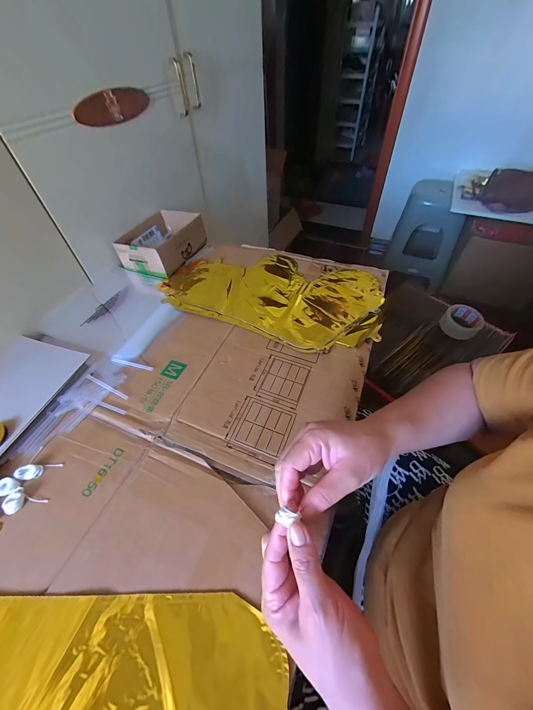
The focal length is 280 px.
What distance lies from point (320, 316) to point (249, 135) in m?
0.957

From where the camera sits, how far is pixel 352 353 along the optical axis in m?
0.476

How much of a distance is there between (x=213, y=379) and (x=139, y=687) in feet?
1.064

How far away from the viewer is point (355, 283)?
0.598m

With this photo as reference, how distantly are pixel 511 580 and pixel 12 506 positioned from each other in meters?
0.494

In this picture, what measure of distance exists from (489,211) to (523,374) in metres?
1.828

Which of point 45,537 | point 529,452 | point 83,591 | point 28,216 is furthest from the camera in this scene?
point 28,216

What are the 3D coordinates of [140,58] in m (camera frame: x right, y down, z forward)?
(-0.301, -0.708, 0.660)

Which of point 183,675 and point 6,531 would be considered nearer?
point 183,675

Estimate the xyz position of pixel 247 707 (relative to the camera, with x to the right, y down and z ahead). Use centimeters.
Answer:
(-1.6, 29.5, 23.2)

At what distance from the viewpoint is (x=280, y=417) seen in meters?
0.404

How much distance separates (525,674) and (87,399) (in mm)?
518

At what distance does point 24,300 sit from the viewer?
0.587m

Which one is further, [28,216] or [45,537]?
[28,216]

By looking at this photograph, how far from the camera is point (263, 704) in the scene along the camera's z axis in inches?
9.12

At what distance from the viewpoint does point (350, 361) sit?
467mm

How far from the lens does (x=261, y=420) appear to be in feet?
1.313

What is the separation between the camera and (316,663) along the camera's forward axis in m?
0.193

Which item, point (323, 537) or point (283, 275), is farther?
point (283, 275)

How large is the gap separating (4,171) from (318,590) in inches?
29.30

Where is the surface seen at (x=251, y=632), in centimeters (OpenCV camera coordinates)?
(-1.4, 26.0, 25.9)

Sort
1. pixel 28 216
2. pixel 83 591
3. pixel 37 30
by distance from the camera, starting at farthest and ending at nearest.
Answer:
pixel 37 30 > pixel 28 216 > pixel 83 591

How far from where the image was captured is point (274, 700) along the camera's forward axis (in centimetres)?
23.2
